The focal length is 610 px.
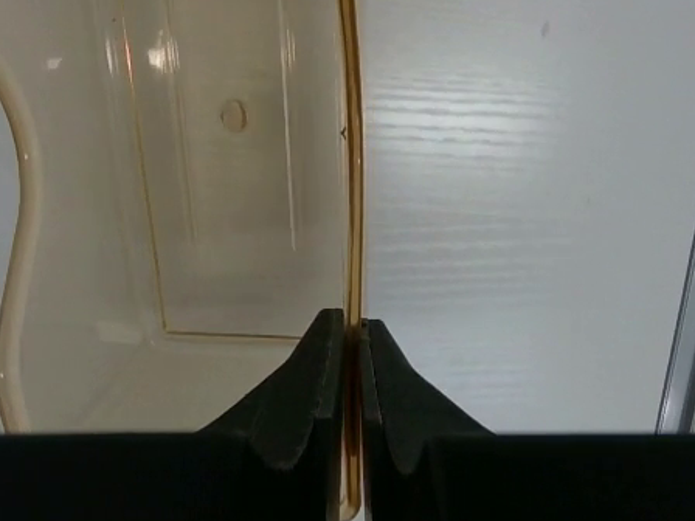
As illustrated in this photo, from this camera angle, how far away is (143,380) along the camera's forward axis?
9.45 inches

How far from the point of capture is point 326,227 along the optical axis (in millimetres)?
241

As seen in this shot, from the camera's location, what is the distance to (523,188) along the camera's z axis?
0.791ft

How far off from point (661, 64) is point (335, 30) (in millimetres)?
126

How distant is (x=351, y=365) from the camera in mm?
111

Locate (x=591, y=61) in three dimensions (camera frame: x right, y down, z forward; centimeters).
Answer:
(9.3, -7.6, 22.7)

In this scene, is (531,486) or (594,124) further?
(594,124)

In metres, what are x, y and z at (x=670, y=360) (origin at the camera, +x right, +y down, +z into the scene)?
(0.145, 0.045, 0.271)

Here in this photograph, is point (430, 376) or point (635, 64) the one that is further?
point (430, 376)

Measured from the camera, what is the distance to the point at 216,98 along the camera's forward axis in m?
0.222

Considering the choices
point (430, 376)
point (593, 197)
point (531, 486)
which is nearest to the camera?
point (531, 486)

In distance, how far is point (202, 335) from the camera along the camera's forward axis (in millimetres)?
252

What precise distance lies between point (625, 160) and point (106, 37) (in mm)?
202

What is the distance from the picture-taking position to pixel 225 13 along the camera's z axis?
0.213 metres

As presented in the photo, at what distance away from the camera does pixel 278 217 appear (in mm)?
238

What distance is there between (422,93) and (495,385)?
12.9 centimetres

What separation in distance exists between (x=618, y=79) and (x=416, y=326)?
0.126 meters

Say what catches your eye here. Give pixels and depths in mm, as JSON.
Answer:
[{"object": "translucent amber box", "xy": [224, 141], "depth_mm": 227}]
